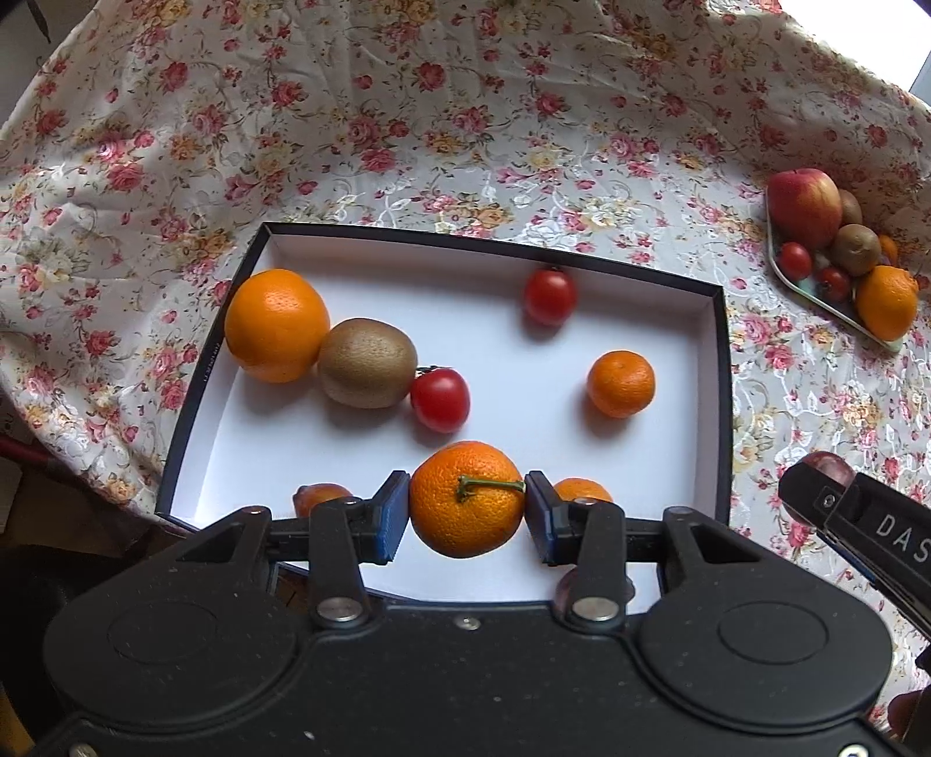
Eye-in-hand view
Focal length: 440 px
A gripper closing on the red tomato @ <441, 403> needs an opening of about 3.3 centimetres.
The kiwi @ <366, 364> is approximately 5.5 centimetres in width.
